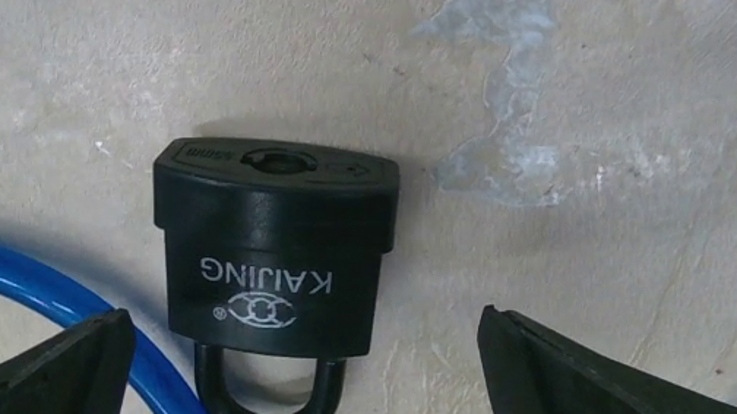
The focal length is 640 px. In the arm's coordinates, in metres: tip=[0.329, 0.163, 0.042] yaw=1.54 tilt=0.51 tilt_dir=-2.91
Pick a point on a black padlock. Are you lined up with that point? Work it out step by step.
Black padlock: pixel (275, 262)
Spot straight below the gripper: (308, 343)
Gap right in the image ≈ -0.007 m
Gap up in the image ≈ 0.022 m
Image right, in the arm's axes = (cos(yaw), sin(yaw)) = (cos(1.54), sin(1.54)) = (0.031, 1.000)
Image up, in the arm's axes = (-sin(yaw), cos(yaw)) = (-1.000, 0.031)
Move = gap right * image right + gap up * image up = -0.007 * (0.031, 1.000) + 0.022 * (-1.000, 0.031) = (-0.022, -0.006) m
Goal = tip + move = (0.329, 0.163) + (-0.022, -0.006) = (0.307, 0.157) m
Length of the move = sqrt((-0.022)^2 + (-0.006)^2) = 0.023 m
Lined up (within 0.02 m)? 0.023 >= 0.02, so no
